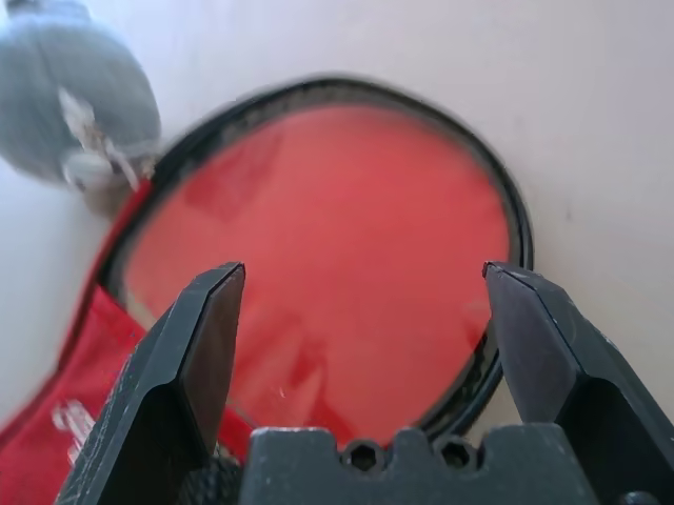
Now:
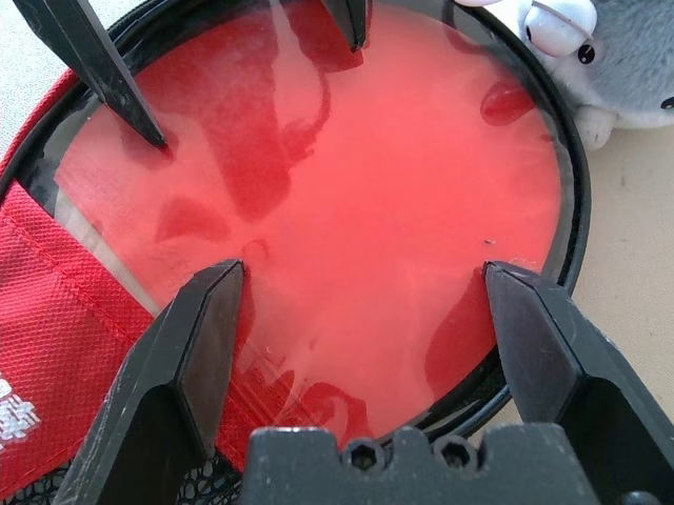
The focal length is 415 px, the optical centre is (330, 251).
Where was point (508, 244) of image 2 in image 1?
[468, 287]
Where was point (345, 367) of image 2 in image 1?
[347, 395]
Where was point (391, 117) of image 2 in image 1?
[370, 199]
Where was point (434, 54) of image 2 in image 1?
[400, 145]
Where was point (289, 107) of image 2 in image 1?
[293, 201]
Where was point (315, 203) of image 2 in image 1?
[316, 271]
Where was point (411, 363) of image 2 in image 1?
[397, 388]
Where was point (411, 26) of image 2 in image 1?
[381, 126]
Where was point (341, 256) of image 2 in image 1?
[338, 310]
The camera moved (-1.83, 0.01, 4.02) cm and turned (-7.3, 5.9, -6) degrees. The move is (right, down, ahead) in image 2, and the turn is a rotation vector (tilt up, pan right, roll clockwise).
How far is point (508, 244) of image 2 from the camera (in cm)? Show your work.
In image 1: (468, 287)
Lens distortion: small
Without the rotation = (468, 287) rotated by (7.3, -5.9, 6) degrees = (420, 245)
Disparity in x = 420 - 508 = -88 px
Pixels from centre = 420 - 330 = 90 px
Depth = (focal length * move right - pixels from centre * move ahead) / disparity = (415 * (-1.83) - 90 * 4.02) / (-88) = (-759.45 - 361.8) / (-88) = -1121.25 / (-88) = 12.7 cm
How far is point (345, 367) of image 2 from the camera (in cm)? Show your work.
In image 1: (347, 395)
Lens distortion: small
Without the rotation = (347, 395) rotated by (7.3, -5.9, 6) degrees = (292, 337)
Disparity in x = 292 - 345 = -53 px
Pixels from centre = 292 - 330 = -38 px
Depth = (focal length * move right - pixels from centre * move ahead) / disparity = (415 * (-1.83) - (-38) * 4.02) / (-53) = (-759.45 - (-152.76)) / (-53) = -606.69 / (-53) = 11.4 cm
